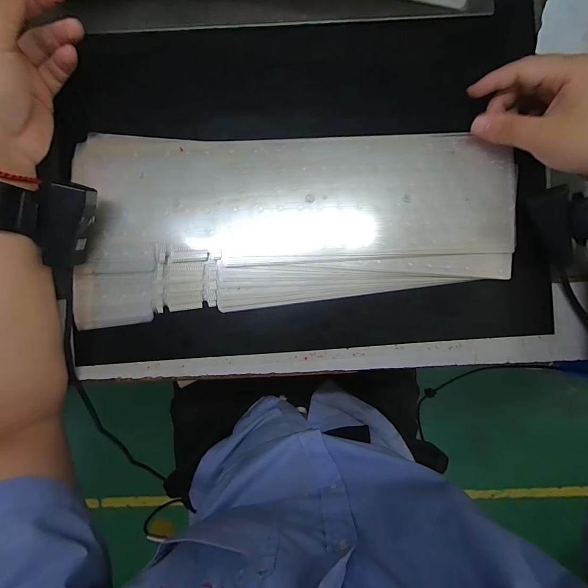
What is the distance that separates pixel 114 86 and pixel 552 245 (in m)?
0.431

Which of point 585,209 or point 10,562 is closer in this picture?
point 10,562

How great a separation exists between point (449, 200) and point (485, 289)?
95 millimetres

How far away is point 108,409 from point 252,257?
0.325 m

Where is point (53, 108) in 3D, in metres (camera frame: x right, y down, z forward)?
(-0.216, -0.167, 0.273)

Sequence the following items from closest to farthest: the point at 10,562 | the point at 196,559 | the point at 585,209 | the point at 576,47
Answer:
the point at 10,562 < the point at 196,559 < the point at 585,209 < the point at 576,47

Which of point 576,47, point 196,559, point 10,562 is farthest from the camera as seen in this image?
point 576,47

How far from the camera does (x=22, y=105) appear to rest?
0.229 meters

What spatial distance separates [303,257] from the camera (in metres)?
0.287

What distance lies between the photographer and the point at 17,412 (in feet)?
0.797

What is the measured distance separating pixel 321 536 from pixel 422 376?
0.491 meters

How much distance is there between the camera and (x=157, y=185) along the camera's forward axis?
284 mm

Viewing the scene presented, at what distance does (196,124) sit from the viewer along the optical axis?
0.299m

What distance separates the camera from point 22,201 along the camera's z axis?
0.237 m

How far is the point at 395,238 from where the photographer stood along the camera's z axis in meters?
0.289

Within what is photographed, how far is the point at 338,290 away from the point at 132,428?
385mm

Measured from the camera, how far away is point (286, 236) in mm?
284

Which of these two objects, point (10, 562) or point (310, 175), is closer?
point (10, 562)

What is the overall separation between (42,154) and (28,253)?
3.55 inches

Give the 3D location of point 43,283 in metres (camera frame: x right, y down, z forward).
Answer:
(-0.217, -0.009, 0.262)

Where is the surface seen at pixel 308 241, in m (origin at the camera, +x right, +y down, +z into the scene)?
(0.014, -0.050, 0.285)

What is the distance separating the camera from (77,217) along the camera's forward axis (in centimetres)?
25.1
